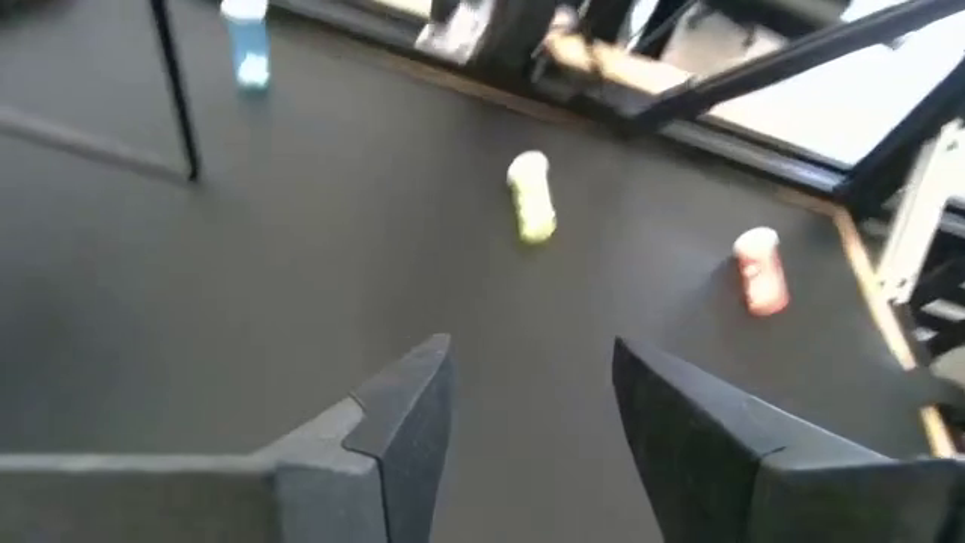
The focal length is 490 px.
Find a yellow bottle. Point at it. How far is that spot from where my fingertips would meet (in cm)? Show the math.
Where the fingertips would meet: pixel (531, 361), depth: about 11.0 cm
Yellow bottle: pixel (528, 172), depth: about 35.4 cm
Ahead = object depth - fingertip depth = 35.4 - 11.0 = 24.4 cm
Right of the fingertips: about 2.0 cm
Down from the fingertips: about -9.4 cm
Distance = sqrt(ahead^2 + right^2 + down^2) = sqrt(24.4^2 + 2.0^2 + (-9.4)^2) = 26.2 cm
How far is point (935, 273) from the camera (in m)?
0.49
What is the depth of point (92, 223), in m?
0.27
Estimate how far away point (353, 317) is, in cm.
27.2
